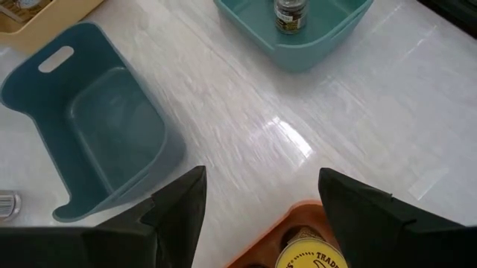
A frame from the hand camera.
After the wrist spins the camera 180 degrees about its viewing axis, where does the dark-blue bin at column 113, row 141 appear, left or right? right
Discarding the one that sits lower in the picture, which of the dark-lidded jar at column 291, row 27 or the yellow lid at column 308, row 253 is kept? the dark-lidded jar
